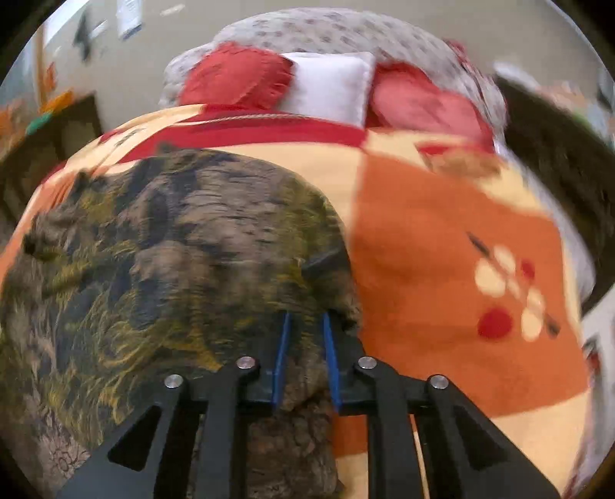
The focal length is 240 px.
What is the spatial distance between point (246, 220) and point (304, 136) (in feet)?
0.490

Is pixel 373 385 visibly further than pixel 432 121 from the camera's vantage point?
No

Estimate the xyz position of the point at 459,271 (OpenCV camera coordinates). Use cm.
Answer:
(11.6, 1.1, 15.4)

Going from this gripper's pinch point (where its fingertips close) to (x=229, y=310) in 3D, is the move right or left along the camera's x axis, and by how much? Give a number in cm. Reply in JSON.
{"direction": "left", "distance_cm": 4.4}

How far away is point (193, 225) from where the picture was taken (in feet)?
0.474

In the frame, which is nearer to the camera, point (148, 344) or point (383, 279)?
point (148, 344)

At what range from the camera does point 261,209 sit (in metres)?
0.147

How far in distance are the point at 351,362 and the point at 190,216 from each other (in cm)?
13.6

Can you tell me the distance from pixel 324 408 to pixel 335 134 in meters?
0.270

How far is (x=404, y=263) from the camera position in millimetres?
157

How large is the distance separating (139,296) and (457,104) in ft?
2.711

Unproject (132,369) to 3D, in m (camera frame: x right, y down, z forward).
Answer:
(-0.098, 0.062, 0.093)

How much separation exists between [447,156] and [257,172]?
31.4cm

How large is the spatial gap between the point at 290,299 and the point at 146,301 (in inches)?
3.36

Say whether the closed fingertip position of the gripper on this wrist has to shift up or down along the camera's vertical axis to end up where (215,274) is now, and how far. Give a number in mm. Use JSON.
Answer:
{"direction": "up", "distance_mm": 27}

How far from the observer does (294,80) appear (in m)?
0.498

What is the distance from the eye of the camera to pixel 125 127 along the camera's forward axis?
318 millimetres

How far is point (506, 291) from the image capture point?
0.502 ft

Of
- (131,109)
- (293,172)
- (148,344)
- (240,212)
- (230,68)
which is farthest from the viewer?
(131,109)

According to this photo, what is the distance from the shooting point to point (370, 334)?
0.470 ft

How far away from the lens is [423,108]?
51.3 centimetres

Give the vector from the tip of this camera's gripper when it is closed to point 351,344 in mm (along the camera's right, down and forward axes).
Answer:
(16, -1, -39)

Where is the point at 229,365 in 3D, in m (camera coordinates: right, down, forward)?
(-0.028, 0.038, 0.074)

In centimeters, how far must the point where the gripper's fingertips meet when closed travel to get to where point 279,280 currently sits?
2.9

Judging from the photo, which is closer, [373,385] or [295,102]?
[373,385]

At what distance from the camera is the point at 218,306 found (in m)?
0.120

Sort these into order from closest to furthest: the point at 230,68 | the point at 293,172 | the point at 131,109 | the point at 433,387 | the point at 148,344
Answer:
the point at 433,387
the point at 148,344
the point at 293,172
the point at 230,68
the point at 131,109
